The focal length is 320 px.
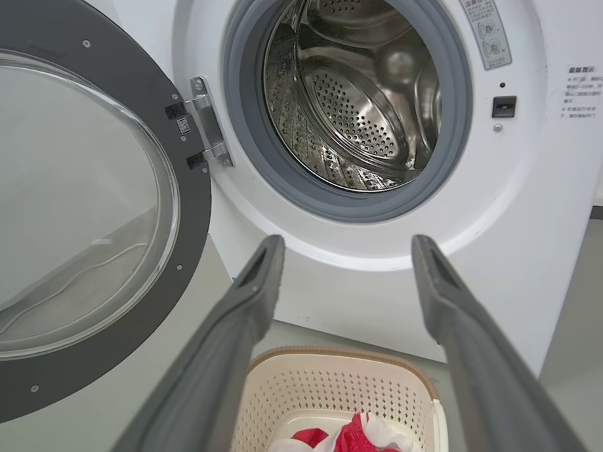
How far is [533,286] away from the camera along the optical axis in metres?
0.392

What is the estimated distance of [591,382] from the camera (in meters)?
0.493

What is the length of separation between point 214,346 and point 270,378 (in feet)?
1.693

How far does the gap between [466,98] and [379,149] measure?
18.75 inches

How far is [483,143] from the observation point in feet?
1.137

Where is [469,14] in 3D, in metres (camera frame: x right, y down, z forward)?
(0.158, -0.202, 0.291)

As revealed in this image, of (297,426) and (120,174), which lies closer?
(120,174)

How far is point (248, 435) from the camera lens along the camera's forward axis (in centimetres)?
50.4

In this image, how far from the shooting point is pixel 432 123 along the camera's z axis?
2.319ft

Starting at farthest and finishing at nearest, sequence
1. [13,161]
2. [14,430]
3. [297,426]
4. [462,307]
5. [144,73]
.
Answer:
[14,430]
[297,426]
[144,73]
[13,161]
[462,307]

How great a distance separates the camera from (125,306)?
480 millimetres

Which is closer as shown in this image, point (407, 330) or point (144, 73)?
point (144, 73)

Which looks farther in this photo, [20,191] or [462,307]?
[20,191]

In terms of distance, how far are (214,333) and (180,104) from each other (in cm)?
47.0

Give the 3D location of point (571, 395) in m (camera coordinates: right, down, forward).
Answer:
(0.451, 0.286, 0.487)

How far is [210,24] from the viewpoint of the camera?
441mm

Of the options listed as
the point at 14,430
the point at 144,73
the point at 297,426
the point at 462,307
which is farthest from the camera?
the point at 14,430

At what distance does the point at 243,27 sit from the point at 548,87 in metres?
0.355

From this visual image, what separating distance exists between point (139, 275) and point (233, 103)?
281 millimetres

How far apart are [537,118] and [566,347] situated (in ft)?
1.638

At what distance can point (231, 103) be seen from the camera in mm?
493

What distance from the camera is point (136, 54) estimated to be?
427mm

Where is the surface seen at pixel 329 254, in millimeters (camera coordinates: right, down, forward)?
(46, 49, 559)
